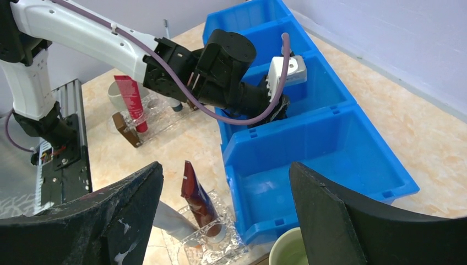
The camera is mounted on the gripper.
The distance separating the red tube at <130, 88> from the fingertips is 43.6 cm.
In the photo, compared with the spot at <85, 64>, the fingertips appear lower.
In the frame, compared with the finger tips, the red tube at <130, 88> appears higher.
